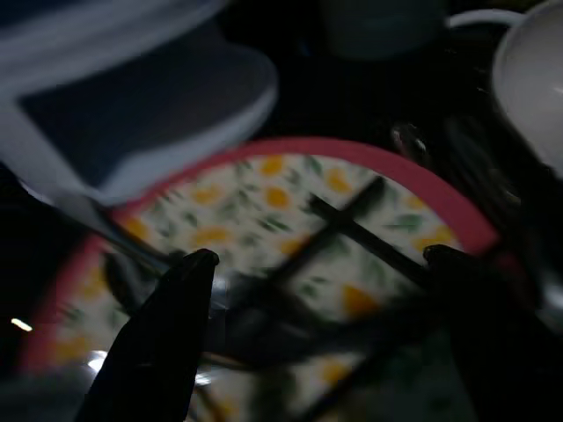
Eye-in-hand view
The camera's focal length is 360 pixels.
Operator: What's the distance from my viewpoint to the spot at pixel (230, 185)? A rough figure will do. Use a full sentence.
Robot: The spot at pixel (230, 185) is at a depth of 22 centimeters.
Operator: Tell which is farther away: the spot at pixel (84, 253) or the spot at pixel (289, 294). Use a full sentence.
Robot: Out of the spot at pixel (84, 253) and the spot at pixel (289, 294), the one further from the camera is the spot at pixel (84, 253).
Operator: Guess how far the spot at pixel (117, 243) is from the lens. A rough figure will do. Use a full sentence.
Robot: Seen from the camera, the spot at pixel (117, 243) lies at a depth of 20 centimeters.
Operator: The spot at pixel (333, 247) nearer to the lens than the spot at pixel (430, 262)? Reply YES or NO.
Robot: NO
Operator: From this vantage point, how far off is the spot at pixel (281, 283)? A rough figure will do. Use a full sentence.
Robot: The picture puts the spot at pixel (281, 283) at a depth of 17 centimeters.
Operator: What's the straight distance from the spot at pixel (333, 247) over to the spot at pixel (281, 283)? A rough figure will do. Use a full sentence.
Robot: The vector from the spot at pixel (333, 247) to the spot at pixel (281, 283) has a length of 3 centimeters.
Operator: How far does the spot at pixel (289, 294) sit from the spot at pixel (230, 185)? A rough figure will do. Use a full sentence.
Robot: The spot at pixel (230, 185) and the spot at pixel (289, 294) sit about 9 centimeters from each other.
